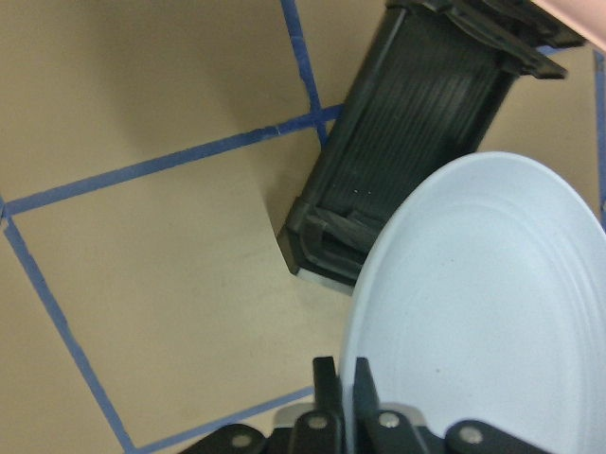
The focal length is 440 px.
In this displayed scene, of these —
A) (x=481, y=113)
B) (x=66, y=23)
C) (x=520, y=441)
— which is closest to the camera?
(x=520, y=441)

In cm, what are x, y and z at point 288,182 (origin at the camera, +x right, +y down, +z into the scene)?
(-1.6, -3.8, 37.8)

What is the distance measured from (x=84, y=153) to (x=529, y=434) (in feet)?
1.145

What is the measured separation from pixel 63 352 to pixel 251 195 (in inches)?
8.32

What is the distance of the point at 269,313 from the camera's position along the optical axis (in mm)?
411

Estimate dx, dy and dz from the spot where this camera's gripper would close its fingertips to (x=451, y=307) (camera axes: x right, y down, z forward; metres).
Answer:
(0.052, -0.022, 0.033)

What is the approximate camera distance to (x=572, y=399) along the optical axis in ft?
0.727

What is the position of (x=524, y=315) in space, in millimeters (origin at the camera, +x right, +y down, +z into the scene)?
(105, 43, 213)

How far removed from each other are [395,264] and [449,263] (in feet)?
0.101

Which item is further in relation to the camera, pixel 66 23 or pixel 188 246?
pixel 188 246

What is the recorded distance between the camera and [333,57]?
1.171ft

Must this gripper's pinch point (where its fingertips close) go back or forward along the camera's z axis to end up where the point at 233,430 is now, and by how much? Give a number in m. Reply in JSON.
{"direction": "back", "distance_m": 0.054}

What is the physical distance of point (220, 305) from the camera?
0.400 metres

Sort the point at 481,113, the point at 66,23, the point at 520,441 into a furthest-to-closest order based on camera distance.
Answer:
the point at 481,113
the point at 66,23
the point at 520,441

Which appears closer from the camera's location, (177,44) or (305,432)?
(305,432)

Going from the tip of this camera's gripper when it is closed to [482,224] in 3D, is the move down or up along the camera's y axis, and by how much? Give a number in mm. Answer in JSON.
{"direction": "up", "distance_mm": 59}

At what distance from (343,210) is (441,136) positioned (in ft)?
0.340

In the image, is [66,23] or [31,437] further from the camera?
[31,437]

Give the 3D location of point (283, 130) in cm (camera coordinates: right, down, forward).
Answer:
(-2.0, -8.0, 36.5)

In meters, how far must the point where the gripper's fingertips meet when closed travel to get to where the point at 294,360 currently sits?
0.278

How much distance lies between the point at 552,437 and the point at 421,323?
9.8 cm

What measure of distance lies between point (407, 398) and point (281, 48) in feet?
0.915

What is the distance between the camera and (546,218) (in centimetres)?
20.8

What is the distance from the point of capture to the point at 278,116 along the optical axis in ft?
1.186

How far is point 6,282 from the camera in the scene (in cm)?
35.3

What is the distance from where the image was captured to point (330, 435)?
0.107 metres

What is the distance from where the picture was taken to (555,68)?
308 mm
